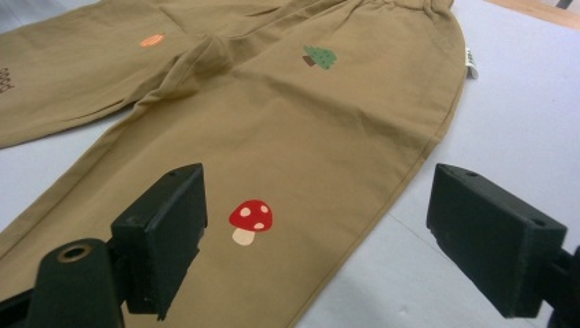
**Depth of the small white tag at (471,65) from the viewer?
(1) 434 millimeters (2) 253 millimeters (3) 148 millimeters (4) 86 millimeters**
2

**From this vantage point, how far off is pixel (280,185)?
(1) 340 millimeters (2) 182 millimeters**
2

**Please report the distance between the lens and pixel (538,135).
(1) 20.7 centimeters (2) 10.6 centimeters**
1

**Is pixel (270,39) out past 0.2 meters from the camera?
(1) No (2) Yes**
2

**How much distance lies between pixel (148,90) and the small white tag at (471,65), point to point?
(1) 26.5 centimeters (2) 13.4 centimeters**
1

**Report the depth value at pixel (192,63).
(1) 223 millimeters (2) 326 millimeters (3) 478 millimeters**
1

